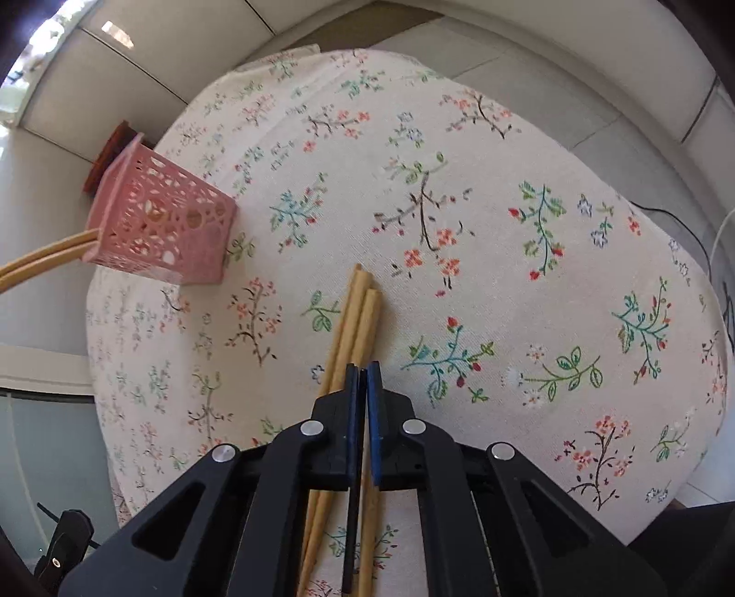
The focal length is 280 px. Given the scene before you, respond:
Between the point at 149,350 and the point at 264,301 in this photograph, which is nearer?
the point at 264,301

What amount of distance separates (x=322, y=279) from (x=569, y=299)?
132 millimetres

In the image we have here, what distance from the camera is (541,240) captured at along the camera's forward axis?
120 mm

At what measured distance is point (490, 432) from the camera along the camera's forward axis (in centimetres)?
11.4

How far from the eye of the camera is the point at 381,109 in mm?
168

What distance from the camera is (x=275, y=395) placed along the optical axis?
0.16 m

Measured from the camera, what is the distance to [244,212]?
0.640 ft

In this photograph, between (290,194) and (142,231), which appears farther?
(290,194)

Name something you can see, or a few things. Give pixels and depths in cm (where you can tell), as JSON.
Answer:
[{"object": "wooden chopsticks", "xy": [363, 312], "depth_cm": 13.7}, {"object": "black chopstick", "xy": [352, 528]}, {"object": "pink holder", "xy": [161, 221], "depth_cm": 13.8}]

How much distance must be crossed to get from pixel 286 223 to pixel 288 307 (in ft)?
0.18

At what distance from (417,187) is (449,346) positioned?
8.8 cm

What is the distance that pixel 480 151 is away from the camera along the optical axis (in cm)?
13.7

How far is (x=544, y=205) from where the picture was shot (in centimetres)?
12.1

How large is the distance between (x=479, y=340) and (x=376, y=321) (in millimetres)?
51

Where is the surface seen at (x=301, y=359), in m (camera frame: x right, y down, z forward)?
(-0.034, 0.032, 0.155)

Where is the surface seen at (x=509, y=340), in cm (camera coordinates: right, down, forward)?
(6.8, 1.7, 11.9)

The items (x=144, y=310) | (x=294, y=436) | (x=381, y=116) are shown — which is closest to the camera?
(x=294, y=436)

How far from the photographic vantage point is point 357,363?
134 mm
